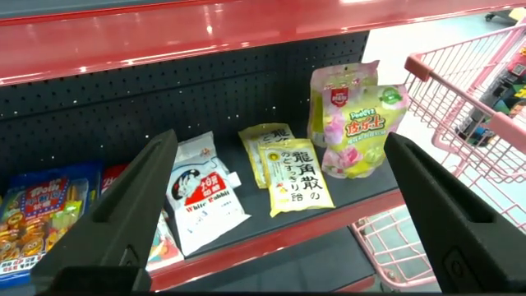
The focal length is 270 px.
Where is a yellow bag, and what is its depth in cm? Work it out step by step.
Location: (298, 191)
Edge pixels: (266, 181), (320, 171)
Size in the image = √((320 − 266)² + (181 − 171)²) = 55 px
Actual size ≈ 12.2 cm
Distance from the camera = focal length × actual size / size in the image = 270 × 12.2 / 55 = 59.9 cm
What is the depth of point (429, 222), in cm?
9.6
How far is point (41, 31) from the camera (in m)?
0.18
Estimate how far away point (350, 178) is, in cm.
60.5
